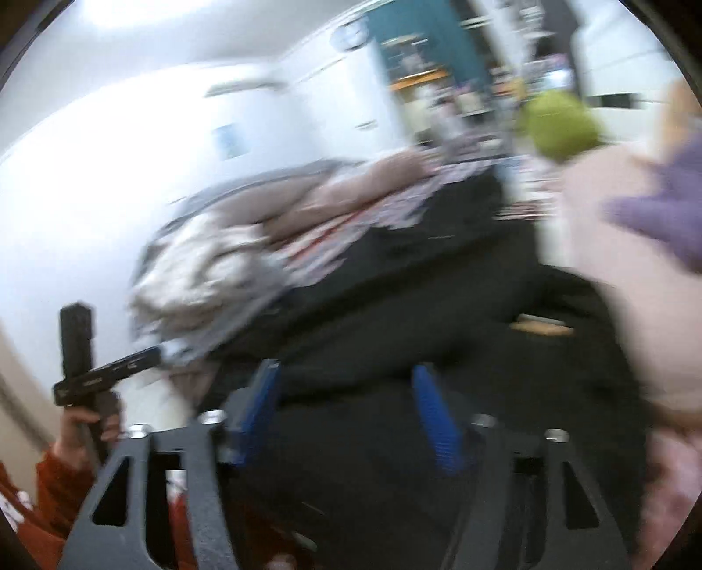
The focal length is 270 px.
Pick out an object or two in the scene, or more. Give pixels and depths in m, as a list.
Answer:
- black garment (395, 307): 0.372 m

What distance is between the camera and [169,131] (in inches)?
76.83

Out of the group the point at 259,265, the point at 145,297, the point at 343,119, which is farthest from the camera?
the point at 343,119

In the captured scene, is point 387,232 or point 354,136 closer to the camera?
point 387,232

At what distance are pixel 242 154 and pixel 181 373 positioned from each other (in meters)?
3.016

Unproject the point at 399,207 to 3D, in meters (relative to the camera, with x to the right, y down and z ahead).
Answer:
(0.184, -0.307, 0.875)

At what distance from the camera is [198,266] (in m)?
0.442

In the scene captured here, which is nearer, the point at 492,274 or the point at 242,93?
the point at 492,274

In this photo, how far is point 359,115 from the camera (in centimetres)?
292.3

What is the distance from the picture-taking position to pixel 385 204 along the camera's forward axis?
0.959 m

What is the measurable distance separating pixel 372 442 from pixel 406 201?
0.863m

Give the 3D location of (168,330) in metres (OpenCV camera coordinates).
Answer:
(-0.350, 0.065, 0.447)

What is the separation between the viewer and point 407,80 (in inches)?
85.61

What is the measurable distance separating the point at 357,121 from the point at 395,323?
354.3 cm

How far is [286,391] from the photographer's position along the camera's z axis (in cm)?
32.0

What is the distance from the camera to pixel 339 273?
0.477 m

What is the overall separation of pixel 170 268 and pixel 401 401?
47.6 cm

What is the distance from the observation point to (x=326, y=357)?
33.2 cm
